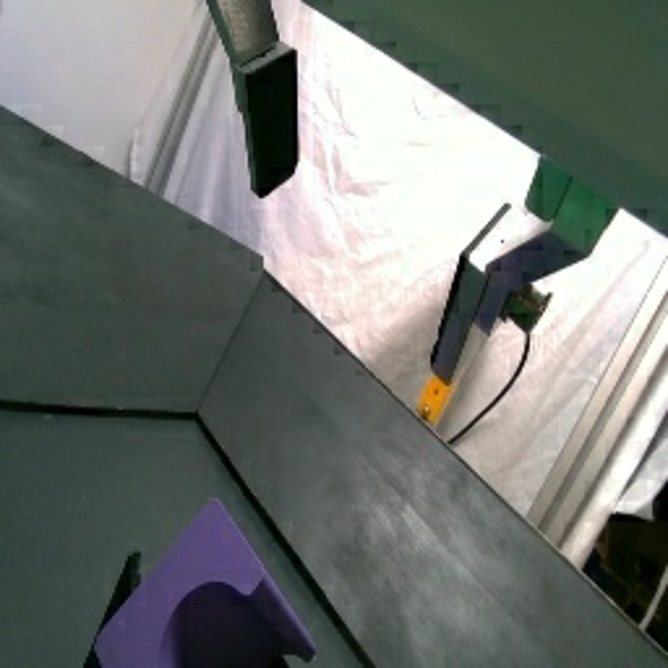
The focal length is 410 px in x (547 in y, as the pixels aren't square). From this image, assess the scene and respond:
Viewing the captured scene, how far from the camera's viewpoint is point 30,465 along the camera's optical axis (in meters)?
0.323

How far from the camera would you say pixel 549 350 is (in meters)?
0.538

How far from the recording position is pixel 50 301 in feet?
1.266

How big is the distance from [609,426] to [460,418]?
0.179 m

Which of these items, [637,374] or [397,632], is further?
[637,374]

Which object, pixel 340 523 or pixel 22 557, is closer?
pixel 22 557

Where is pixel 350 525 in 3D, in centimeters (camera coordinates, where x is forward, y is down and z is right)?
(43.9, 15.2, 2.7)

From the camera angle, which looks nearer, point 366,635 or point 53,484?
point 53,484

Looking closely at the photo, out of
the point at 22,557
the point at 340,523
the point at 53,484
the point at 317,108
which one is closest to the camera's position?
the point at 22,557

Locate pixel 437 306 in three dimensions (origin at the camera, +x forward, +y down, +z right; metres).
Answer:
(0.620, -0.034, 0.168)

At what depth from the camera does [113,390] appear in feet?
1.404

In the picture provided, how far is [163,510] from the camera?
0.374 meters

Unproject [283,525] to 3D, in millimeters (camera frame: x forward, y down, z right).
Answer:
(439, 153, -46)

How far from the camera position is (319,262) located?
0.731m

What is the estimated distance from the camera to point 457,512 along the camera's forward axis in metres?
0.448

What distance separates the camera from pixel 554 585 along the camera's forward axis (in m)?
0.406

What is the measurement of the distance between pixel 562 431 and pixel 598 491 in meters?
0.070

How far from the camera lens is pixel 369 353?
0.653m

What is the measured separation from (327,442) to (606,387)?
34.3 cm

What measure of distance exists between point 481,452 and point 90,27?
93.3cm

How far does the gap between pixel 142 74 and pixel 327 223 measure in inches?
21.11

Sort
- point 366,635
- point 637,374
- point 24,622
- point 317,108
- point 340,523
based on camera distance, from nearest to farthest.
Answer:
point 24,622, point 366,635, point 340,523, point 637,374, point 317,108

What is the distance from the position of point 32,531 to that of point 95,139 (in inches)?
31.09
